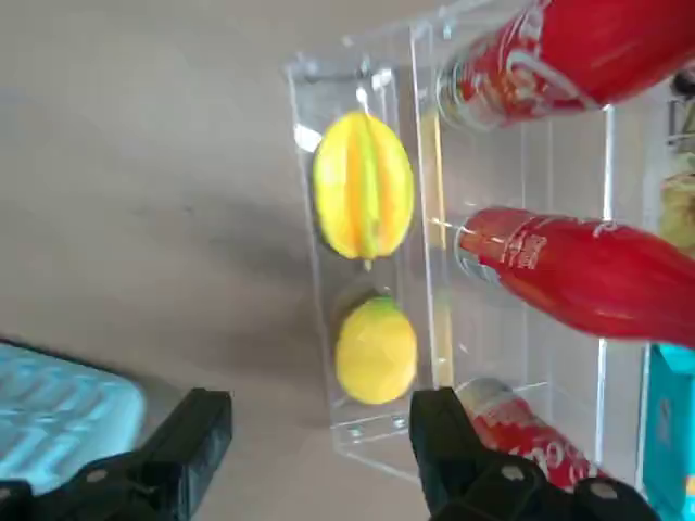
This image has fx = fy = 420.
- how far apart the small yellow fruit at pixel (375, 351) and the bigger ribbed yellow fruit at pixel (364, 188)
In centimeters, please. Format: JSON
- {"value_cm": 12.1}
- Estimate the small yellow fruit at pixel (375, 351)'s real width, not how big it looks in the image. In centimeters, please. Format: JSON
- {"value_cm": 6.3}
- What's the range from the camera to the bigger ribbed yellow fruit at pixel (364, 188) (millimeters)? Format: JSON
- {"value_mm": 277}
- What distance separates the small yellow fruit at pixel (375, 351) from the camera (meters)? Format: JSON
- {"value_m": 0.315}
